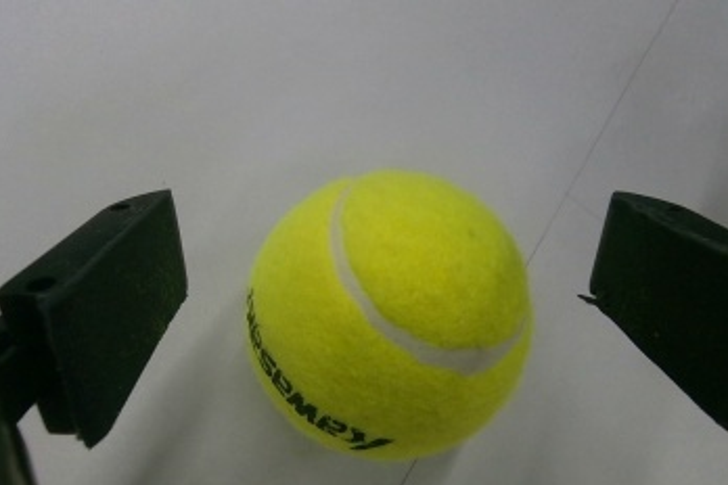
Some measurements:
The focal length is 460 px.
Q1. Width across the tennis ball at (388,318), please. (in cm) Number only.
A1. 5.8

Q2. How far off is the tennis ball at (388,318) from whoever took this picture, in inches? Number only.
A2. 3.1

